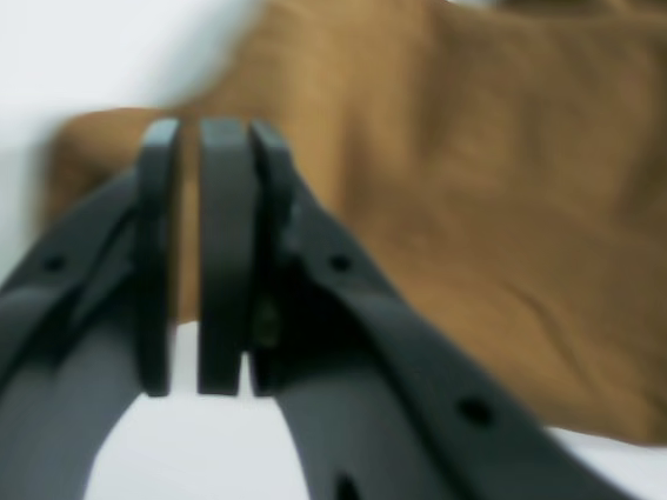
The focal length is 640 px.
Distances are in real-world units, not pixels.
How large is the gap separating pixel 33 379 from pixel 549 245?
0.608 ft

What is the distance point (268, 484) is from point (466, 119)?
135 millimetres

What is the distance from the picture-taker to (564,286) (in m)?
0.222

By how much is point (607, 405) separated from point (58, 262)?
184 millimetres

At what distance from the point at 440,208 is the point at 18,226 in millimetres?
147

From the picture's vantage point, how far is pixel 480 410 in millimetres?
70

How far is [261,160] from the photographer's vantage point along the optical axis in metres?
0.103

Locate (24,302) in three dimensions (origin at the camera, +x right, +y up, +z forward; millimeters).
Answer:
(-38, -7, 73)

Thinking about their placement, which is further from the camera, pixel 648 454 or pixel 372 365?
pixel 648 454

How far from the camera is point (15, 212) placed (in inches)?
8.49

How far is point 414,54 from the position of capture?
22.8 centimetres

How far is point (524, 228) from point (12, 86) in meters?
0.191

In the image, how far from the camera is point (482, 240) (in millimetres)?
222

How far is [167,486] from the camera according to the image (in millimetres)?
204

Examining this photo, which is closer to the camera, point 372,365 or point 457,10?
point 372,365

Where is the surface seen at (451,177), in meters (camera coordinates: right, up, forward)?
(0.037, 0.025, 0.222)

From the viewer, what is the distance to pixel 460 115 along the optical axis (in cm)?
22.6

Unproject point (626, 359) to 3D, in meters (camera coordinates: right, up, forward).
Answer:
(0.087, -0.033, 0.220)

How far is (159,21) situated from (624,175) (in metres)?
0.169

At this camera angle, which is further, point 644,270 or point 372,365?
point 644,270

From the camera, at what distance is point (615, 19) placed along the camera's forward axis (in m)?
0.231
